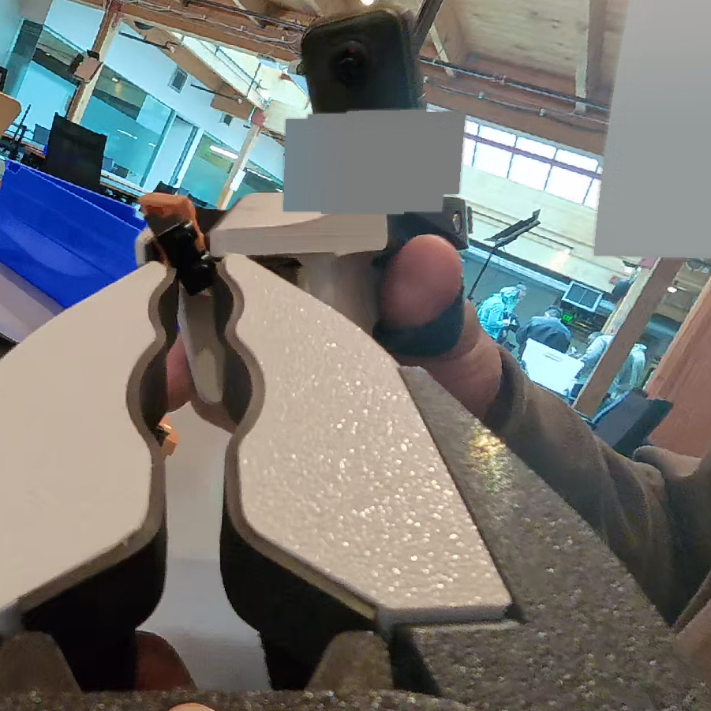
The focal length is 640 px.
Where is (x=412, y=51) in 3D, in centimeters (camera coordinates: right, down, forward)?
(1.9, -11.7, 25.0)

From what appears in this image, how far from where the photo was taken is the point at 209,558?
297 millimetres

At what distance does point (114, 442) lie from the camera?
7.8 cm

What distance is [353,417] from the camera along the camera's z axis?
0.090 meters

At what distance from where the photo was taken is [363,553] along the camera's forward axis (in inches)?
2.85

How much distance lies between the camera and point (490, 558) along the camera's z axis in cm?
7.5

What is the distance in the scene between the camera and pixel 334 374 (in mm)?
97

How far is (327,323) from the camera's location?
0.107 metres

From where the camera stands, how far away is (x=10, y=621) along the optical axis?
5.8 cm

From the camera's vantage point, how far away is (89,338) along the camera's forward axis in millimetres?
94
